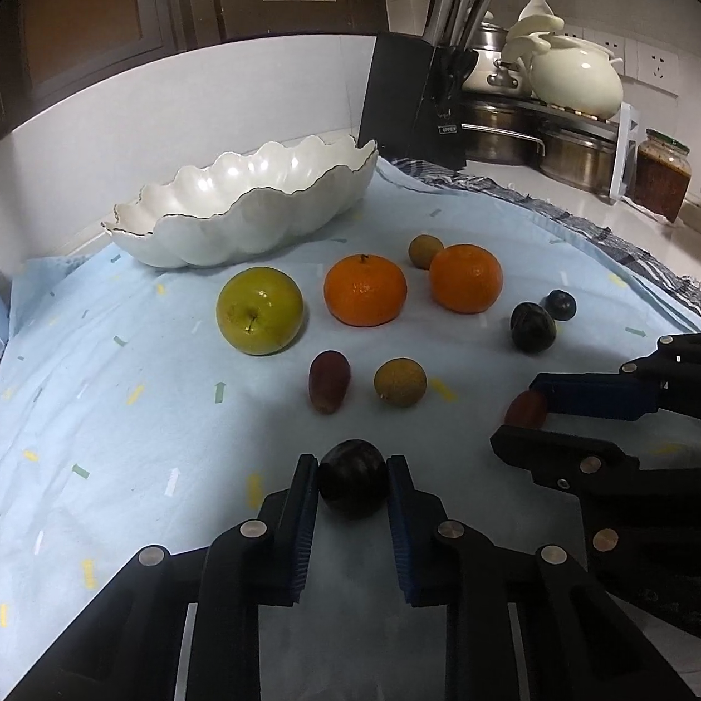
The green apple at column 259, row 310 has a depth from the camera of 0.163 meters.
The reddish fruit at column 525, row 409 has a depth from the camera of 0.128 meters.
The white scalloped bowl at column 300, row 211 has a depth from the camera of 0.226 meters.
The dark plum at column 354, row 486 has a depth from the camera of 0.110 meters.
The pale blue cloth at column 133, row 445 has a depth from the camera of 0.150 meters.
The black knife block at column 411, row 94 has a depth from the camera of 0.331 meters.
